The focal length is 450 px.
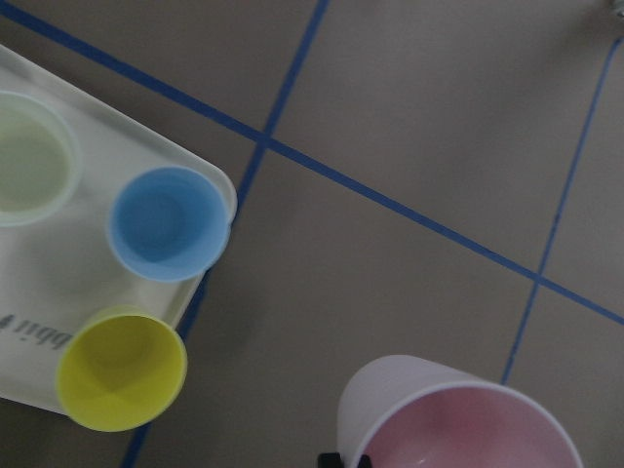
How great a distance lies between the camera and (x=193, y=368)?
0.421 meters

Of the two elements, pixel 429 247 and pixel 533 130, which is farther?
pixel 533 130

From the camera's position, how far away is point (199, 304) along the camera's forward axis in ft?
1.362

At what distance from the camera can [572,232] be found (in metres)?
0.685

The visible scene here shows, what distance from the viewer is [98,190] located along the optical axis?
1.179 ft

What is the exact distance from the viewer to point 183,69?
37.8 cm

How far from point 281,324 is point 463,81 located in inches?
13.96

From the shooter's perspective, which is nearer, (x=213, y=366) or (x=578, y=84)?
(x=213, y=366)

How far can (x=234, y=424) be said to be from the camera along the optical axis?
1.479 feet

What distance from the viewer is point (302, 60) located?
431 mm

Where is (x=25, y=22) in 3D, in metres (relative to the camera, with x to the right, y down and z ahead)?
(-0.204, -0.152, 0.320)

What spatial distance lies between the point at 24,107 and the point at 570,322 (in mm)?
712

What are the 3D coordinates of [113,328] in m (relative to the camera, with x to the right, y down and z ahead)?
(-0.160, 0.074, 0.365)

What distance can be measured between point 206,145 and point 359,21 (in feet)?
0.672

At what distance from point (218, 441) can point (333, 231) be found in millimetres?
238

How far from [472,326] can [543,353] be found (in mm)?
144

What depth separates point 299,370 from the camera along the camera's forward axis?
0.480 metres

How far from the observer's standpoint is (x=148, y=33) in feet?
1.186

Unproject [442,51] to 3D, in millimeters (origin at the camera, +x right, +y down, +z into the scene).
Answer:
(148, -211, 517)

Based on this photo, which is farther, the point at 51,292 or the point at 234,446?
the point at 234,446

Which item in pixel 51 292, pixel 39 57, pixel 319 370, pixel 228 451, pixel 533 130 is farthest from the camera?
pixel 533 130

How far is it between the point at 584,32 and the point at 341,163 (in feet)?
1.472

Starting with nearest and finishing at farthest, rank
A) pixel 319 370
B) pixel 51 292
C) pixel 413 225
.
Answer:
pixel 51 292
pixel 319 370
pixel 413 225
